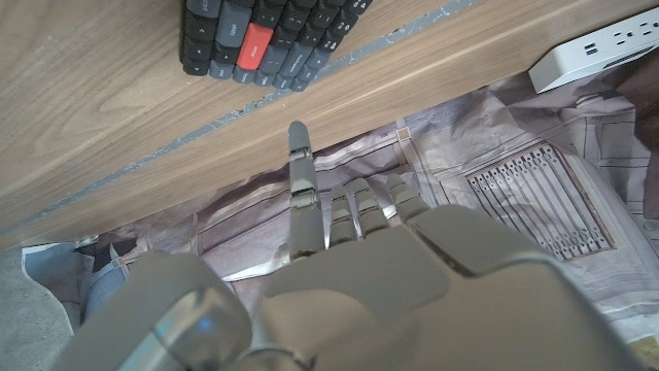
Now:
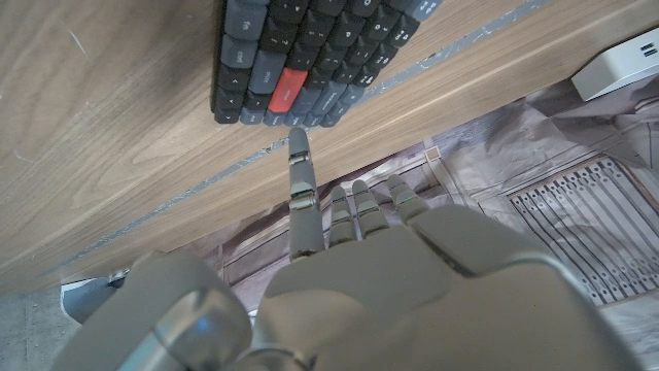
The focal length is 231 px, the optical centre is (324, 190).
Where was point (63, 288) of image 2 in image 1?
[24, 250]
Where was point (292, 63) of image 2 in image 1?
[257, 19]
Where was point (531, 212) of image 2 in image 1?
[484, 192]
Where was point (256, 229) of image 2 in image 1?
[232, 198]
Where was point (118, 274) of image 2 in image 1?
[87, 240]
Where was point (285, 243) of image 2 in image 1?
[260, 212]
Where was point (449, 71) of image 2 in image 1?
[414, 49]
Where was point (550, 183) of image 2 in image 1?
[501, 166]
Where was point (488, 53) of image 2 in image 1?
[449, 35]
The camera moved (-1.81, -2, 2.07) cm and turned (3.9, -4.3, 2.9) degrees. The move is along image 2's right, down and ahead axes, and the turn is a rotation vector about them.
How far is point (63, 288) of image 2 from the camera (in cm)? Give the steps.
Match in image 1: (24, 250)
Lens distortion: small, but non-square pixels can throw off triangulation
Estimated depth: about 69.9 cm
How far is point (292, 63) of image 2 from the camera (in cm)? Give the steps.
Match in image 1: (257, 19)
Lens distortion: small, but non-square pixels can throw off triangulation
Estimated depth: about 14.3 cm
